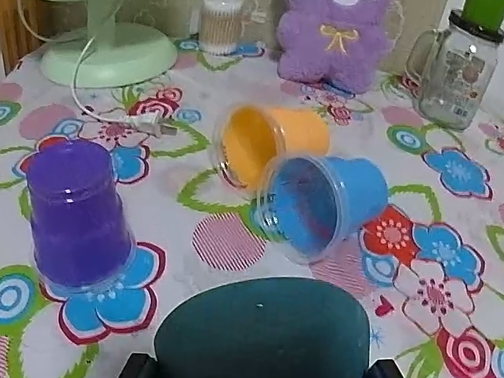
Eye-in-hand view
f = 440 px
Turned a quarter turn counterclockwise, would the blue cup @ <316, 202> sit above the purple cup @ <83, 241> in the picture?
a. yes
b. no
a. yes
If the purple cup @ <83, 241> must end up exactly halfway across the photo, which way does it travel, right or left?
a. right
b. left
a. right
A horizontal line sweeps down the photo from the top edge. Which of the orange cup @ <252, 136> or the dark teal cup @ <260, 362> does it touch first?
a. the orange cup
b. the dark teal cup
a. the orange cup
